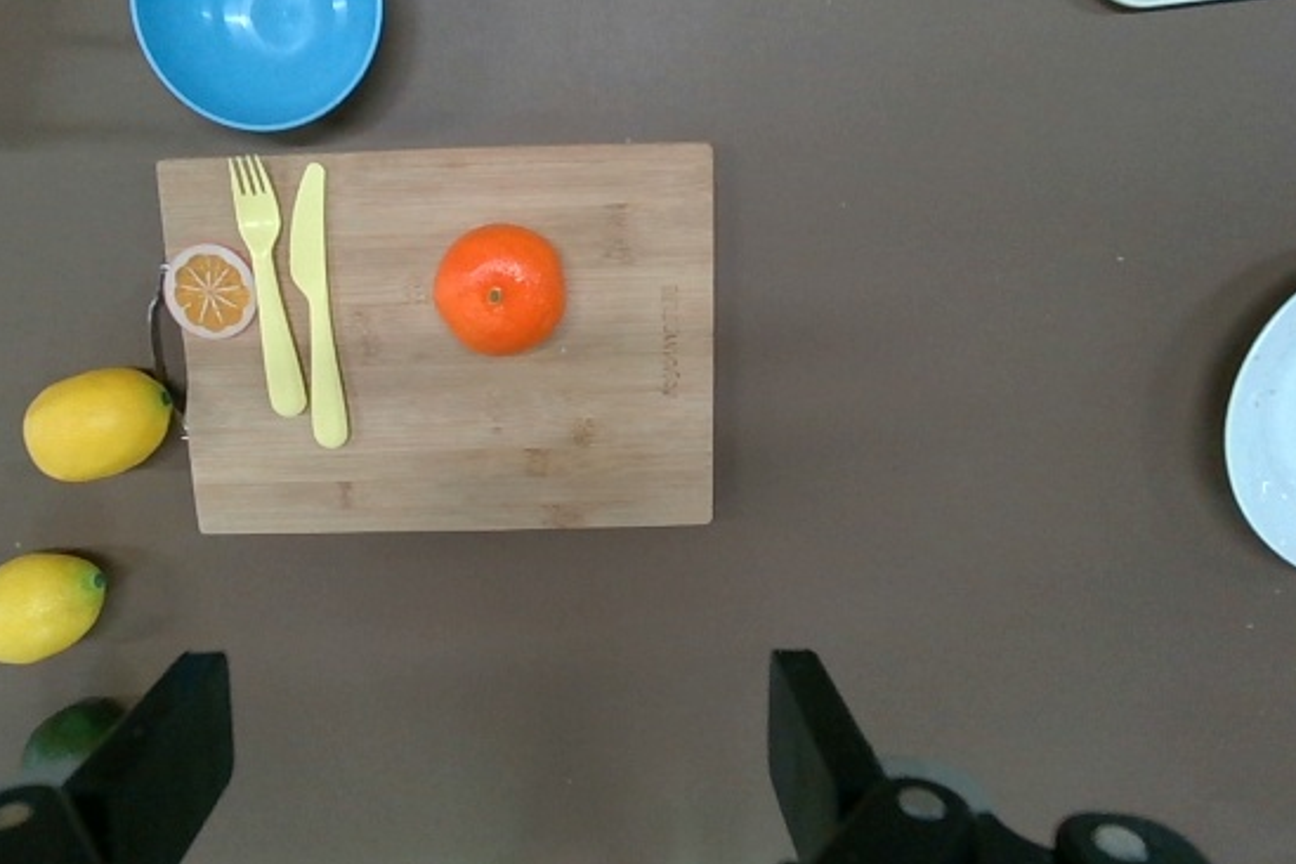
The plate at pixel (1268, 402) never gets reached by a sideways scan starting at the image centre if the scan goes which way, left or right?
Left
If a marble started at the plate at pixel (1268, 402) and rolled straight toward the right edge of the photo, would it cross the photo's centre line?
No
